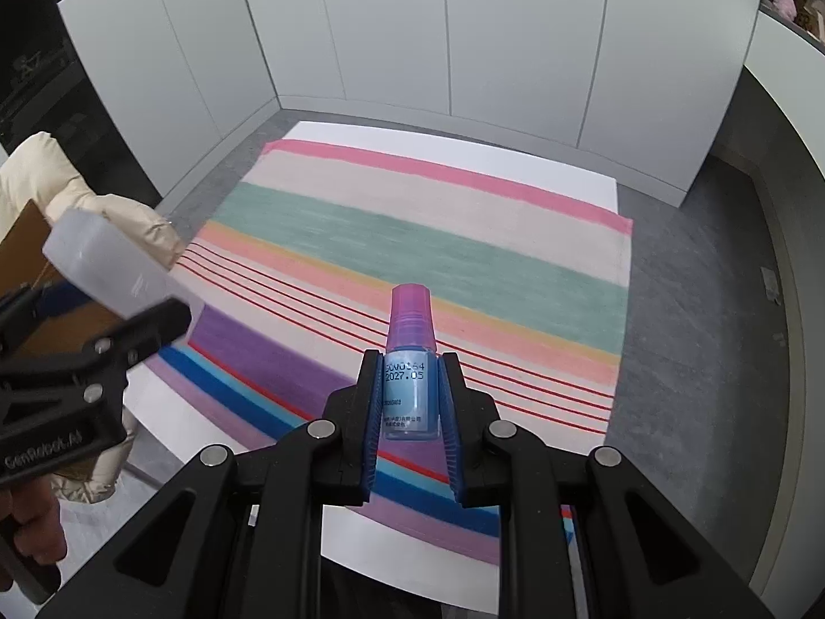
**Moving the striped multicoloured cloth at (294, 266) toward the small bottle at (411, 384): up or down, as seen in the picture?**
Down

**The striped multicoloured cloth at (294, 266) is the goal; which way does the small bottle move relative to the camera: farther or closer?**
Farther

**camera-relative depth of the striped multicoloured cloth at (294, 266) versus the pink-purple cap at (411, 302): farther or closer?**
Farther

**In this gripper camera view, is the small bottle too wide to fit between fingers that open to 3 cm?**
No

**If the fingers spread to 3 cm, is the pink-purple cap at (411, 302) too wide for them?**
No

